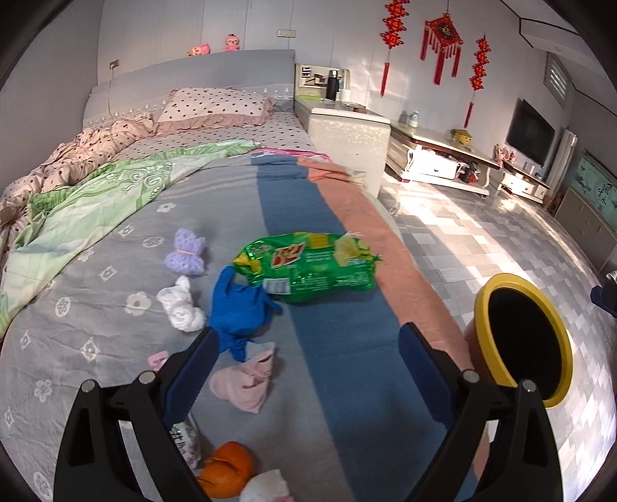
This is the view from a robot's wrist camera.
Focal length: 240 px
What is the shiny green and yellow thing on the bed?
It looks like a crinkled plastic snack packet.
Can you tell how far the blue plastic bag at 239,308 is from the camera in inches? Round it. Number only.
10
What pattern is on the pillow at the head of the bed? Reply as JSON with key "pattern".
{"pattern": "dots"}
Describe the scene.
A dark gripper hovers over a large bed scattered with crumpled items in purple, white, blue, pink and orange, along with a shiny green packet. Beyond the bed are white cabinets, a wall-mounted screen and red hanging decorations. A bin stands on the tiled floor to the right.
